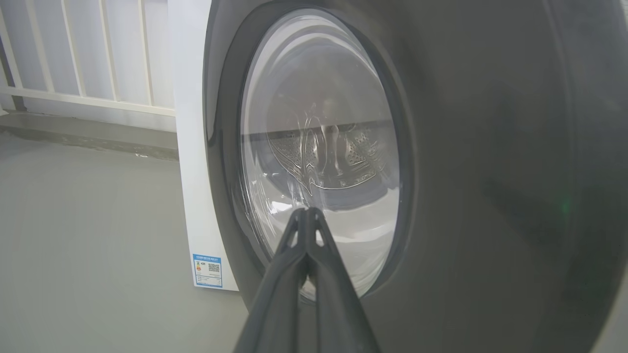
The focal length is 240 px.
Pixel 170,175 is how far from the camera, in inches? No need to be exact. Maybe 46 inches.
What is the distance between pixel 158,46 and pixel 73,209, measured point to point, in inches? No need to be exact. Roughly 33 inches in a straight line.
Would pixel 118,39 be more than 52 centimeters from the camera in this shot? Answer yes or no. yes
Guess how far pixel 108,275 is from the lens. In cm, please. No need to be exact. I'd say 63 centimeters.
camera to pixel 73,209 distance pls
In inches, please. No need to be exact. About 33 inches from the camera.
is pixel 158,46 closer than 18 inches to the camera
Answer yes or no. no
